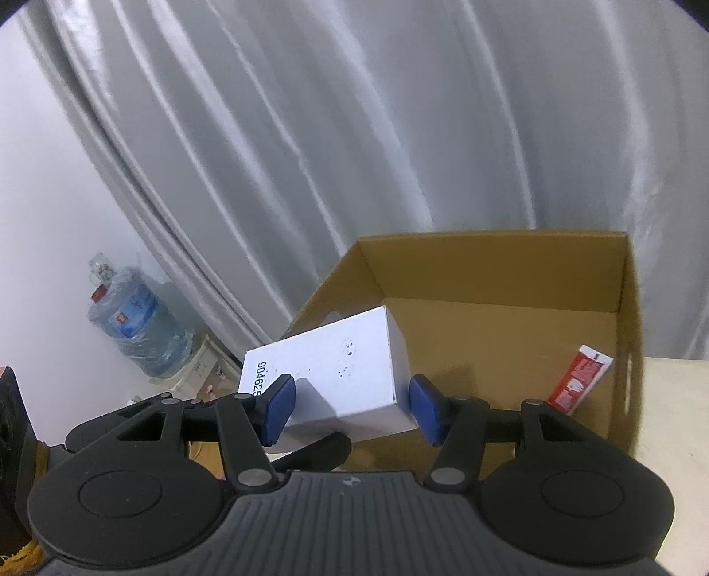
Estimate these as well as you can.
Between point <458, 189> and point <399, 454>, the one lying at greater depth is point <458, 189>.
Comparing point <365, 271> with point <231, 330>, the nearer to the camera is point <365, 271>.
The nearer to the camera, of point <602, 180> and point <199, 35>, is point <602, 180>.
